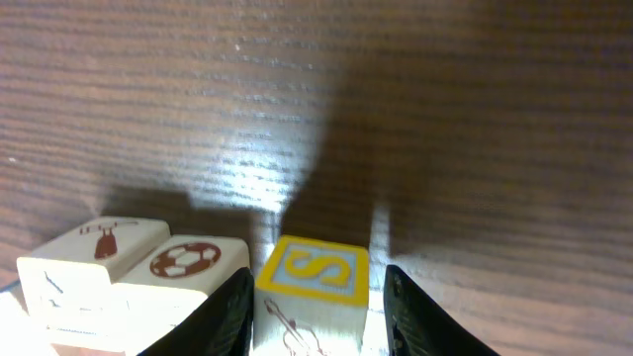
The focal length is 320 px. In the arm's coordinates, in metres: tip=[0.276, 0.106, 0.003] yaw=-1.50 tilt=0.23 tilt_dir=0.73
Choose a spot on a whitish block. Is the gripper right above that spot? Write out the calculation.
Whitish block: pixel (313, 280)
Spot straight below the gripper: (312, 294)
Gap right in the picture ≈ 0.001 m
Gap up in the picture ≈ 0.008 m
Picture right, in the arm's axes = (cos(yaw), sin(yaw)) = (cos(-1.50), sin(-1.50)) = (0.071, -0.997)
Picture up, in the arm's axes = (-sin(yaw), cos(yaw)) = (0.997, 0.071)
Move = gap right * picture right + gap up * picture up = 0.001 * (0.071, -0.997) + 0.008 * (0.997, 0.071) = (0.008, 0.000) m
Target = tip + move = (0.276, 0.106) + (0.008, 0.000) = (0.284, 0.106) m
Distance to move = sqrt(0.008^2 + 0.000^2) = 0.008 m
Lined up (within 0.02 m)? 0.008 < 0.02, so yes
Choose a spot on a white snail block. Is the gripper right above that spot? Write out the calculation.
White snail block: pixel (185, 270)
Spot straight below the gripper: (312, 294)
Gap right in the picture ≈ -0.039 m
Gap up in the picture ≈ 0.006 m
Picture right, in the arm's axes = (cos(yaw), sin(yaw)) = (cos(-1.50), sin(-1.50)) = (0.071, -0.997)
Picture up, in the arm's axes = (-sin(yaw), cos(yaw)) = (0.997, 0.071)
Move = gap right * picture right + gap up * picture up = -0.039 * (0.071, -0.997) + 0.006 * (0.997, 0.071) = (0.003, 0.039) m
Target = tip + move = (0.276, 0.106) + (0.003, 0.039) = (0.279, 0.145) m
Distance to move = sqrt(0.003^2 + 0.039^2) = 0.039 m
Lined up (within 0.02 m)? 0.039 >= 0.02, so no
